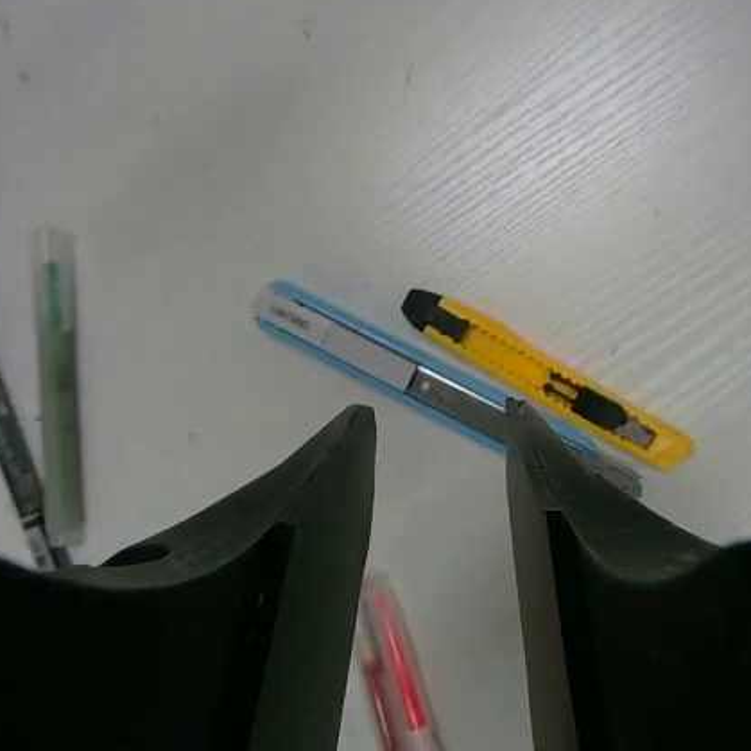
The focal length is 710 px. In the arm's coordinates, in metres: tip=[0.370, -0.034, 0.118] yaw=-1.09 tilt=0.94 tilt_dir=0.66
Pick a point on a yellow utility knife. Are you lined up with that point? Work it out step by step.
Yellow utility knife: at (470, 334)
Where the gripper would land if lowered straight down: (511, 396)
Error right in the picture: about -0.012 m
Error up in the picture: about 0.021 m
Picture right, in the arm's axes = (cos(yaw), sin(yaw)) = (cos(-1.09), sin(-1.09)) = (0.462, -0.887)
Picture up, in the arm's axes = (-sin(yaw), cos(yaw)) = (0.887, 0.462)
Move = error right * picture right + error up * picture up = -0.012 * (0.462, -0.887) + 0.021 * (0.887, 0.462) = (0.013, 0.020) m
New position = tip + move = (0.370, -0.034) + (0.013, 0.020) = (0.383, -0.014) m
Distance to move = sqrt(0.013^2 + 0.020^2) = 0.024 m
Lined up (within 0.02 m)? 0.024 >= 0.02, so no
